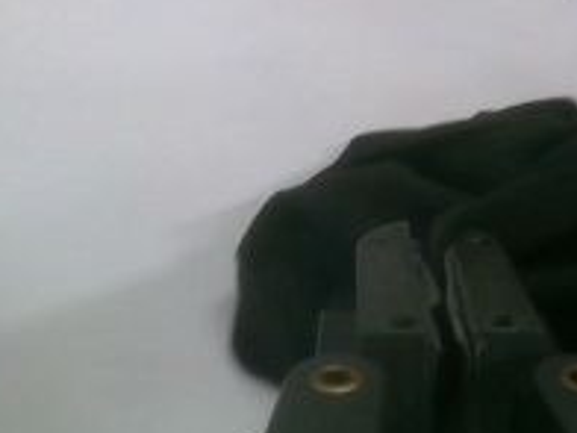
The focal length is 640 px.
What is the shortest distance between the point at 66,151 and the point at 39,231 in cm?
4.3

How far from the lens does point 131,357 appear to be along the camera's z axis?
0.21 meters

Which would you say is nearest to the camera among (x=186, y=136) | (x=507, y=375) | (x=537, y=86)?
(x=507, y=375)

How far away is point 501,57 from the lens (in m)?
0.43

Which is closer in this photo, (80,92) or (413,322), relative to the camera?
(413,322)

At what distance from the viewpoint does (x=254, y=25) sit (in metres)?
0.37

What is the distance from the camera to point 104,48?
317 mm

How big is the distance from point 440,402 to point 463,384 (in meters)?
0.01

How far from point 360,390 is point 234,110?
10.02 inches

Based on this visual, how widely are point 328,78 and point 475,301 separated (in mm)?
284

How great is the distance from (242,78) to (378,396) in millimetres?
279

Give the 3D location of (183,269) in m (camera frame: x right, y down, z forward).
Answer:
(-0.038, 0.020, 0.241)

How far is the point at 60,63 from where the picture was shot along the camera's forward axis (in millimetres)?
300

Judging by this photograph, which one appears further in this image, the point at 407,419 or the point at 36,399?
the point at 36,399

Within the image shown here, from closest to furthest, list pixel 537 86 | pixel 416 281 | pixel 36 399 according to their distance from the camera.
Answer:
pixel 416 281, pixel 36 399, pixel 537 86

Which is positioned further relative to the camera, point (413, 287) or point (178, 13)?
point (178, 13)

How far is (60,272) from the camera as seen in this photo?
227mm

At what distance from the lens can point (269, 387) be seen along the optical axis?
0.22 m

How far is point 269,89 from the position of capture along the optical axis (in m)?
0.33

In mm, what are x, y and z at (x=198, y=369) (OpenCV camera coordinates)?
(-29, 51, 214)

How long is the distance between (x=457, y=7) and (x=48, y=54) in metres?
0.30

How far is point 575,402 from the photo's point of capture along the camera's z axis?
6.4 centimetres

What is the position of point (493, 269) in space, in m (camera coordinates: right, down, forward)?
(0.030, 0.008, 0.091)
